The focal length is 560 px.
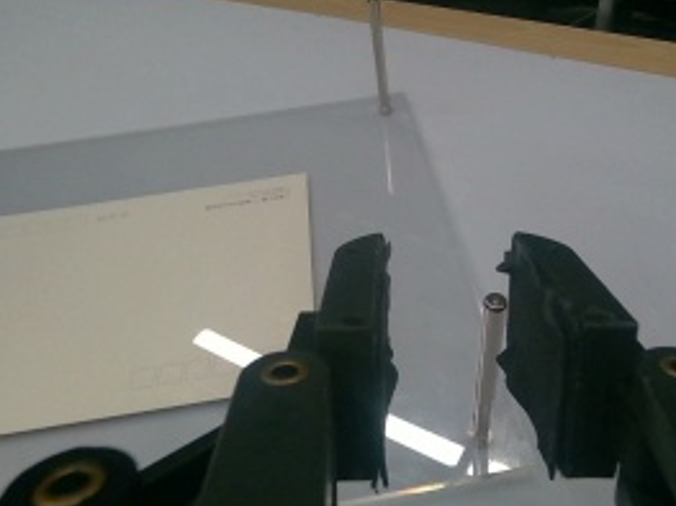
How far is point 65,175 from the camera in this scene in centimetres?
33.5

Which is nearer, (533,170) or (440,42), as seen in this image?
(533,170)

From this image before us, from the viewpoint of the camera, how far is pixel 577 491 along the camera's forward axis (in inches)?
6.73

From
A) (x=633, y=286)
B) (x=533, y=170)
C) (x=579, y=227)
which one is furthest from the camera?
(x=533, y=170)

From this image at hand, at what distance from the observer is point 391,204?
283mm

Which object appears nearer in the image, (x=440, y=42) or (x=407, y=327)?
(x=407, y=327)

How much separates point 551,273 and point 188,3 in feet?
1.72

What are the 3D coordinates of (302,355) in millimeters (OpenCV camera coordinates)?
(-4, 13, 74)

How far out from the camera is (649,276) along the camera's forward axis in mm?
228

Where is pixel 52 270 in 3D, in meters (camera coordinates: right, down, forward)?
(-0.132, 0.008, 0.277)

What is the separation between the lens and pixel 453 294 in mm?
236

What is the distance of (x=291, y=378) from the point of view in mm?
70

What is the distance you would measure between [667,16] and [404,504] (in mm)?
2144

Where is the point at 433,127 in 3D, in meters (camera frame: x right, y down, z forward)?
(0.058, -0.076, 0.330)

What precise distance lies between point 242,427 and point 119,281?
0.731 ft

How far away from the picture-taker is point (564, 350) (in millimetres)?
72

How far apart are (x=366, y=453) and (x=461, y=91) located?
1.048 ft

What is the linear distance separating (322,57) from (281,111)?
7.8cm

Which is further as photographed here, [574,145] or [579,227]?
[574,145]

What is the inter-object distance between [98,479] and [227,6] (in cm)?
51.4

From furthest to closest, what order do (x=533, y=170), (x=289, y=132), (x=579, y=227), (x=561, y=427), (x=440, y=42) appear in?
(x=440, y=42), (x=289, y=132), (x=533, y=170), (x=579, y=227), (x=561, y=427)

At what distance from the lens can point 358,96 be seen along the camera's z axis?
36.6 centimetres

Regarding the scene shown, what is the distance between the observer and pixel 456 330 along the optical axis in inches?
8.74
